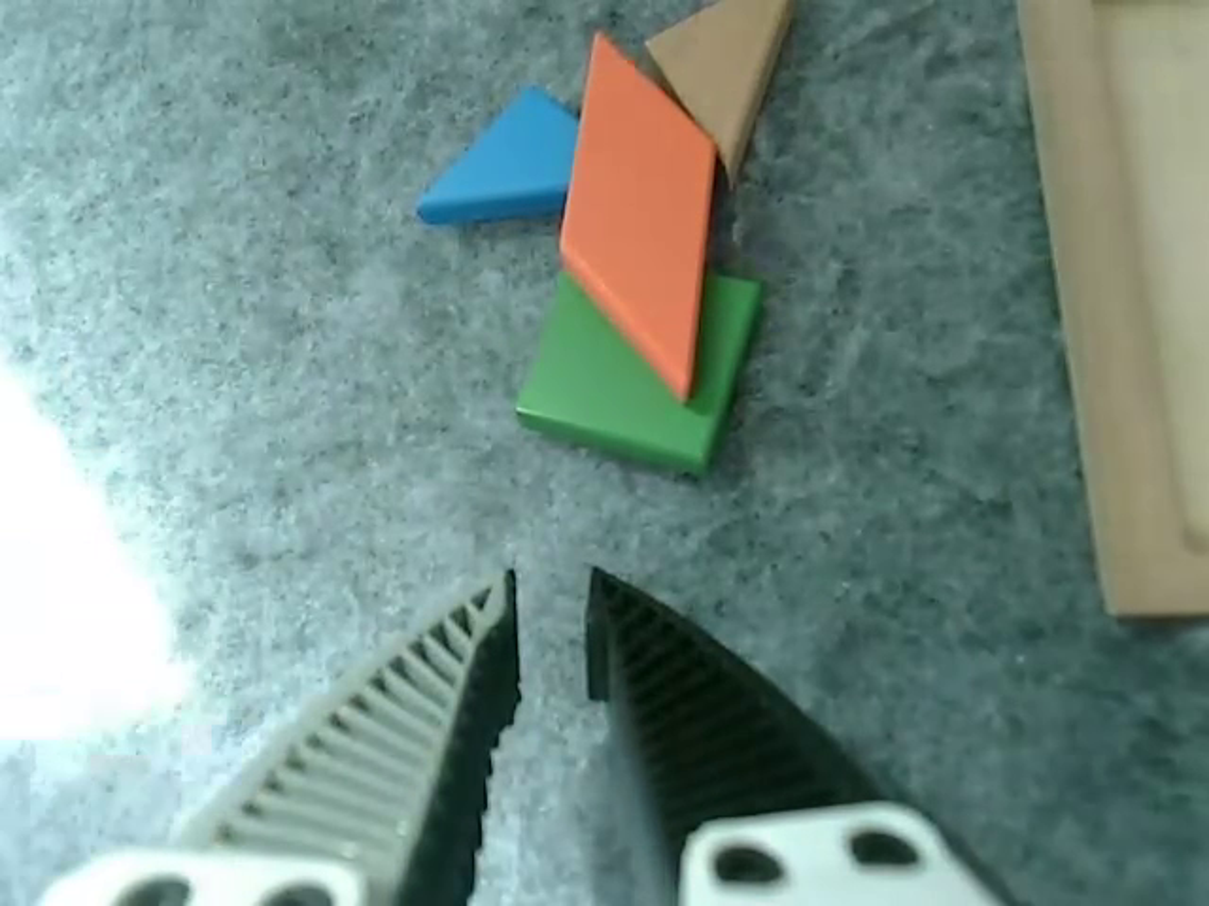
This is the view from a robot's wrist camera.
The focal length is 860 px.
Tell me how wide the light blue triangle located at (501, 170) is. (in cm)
1.8 cm
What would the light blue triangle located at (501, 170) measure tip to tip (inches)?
1.0 in
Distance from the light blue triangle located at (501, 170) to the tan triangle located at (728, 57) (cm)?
4.4 cm
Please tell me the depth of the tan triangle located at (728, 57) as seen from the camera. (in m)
0.151 m
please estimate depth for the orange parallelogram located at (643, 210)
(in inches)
5.7 in
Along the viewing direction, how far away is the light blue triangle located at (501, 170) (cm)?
15.2 cm
